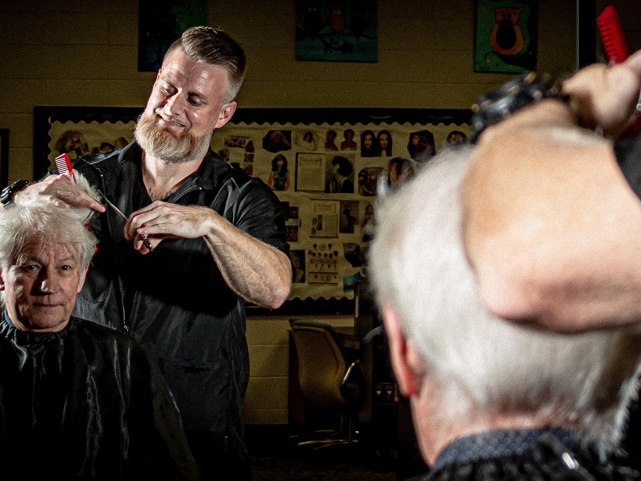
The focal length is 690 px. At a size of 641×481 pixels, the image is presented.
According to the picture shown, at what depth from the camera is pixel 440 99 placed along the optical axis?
5.13 meters

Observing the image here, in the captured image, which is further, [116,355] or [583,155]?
[116,355]

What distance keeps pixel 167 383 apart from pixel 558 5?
4.53 metres

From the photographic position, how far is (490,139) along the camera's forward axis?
0.55m

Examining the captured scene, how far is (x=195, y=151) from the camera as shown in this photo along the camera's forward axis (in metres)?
1.90

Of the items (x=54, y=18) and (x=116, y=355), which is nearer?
(x=116, y=355)

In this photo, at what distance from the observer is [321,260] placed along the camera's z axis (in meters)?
5.04

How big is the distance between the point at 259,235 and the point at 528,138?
1.39m

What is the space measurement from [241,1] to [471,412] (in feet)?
15.2

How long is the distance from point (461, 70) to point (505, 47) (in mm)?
371

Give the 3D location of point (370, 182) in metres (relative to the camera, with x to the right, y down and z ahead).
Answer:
(0.36, -0.42, 5.09)

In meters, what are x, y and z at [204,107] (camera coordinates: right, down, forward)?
(-0.32, -0.37, 1.89)

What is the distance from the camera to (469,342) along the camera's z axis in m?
0.64

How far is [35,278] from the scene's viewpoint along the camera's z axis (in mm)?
1652

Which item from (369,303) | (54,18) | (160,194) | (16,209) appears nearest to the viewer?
(16,209)

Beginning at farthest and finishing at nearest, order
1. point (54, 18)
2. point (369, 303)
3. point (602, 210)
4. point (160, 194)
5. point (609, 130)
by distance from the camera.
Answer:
point (54, 18)
point (369, 303)
point (160, 194)
point (609, 130)
point (602, 210)

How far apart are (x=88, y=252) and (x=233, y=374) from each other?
0.51 metres

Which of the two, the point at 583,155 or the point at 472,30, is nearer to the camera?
the point at 583,155

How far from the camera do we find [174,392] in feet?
6.08

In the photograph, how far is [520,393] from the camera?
664 mm

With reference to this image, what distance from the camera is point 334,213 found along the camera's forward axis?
5.06 meters

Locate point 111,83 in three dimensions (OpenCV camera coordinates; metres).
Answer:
(-1.46, -1.10, 4.77)

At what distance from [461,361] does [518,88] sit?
0.25 meters
